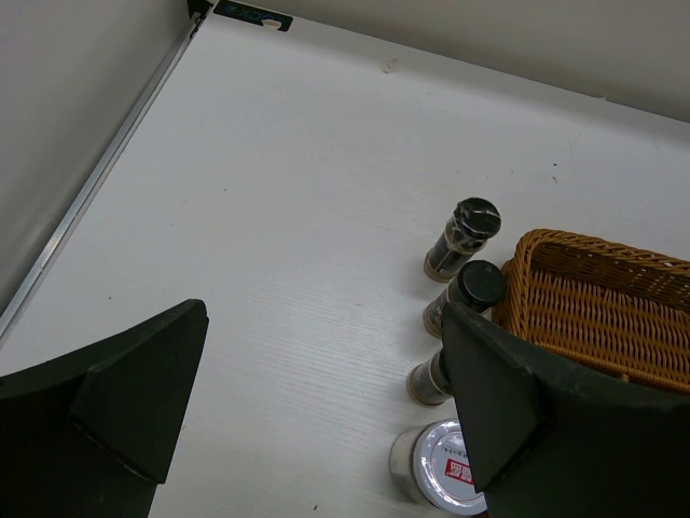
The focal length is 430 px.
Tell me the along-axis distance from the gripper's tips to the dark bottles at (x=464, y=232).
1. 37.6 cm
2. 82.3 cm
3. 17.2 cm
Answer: 3. 17.2 cm
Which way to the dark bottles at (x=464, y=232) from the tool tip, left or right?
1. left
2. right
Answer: 2. right
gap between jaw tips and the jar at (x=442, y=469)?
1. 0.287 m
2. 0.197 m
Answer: 2. 0.197 m
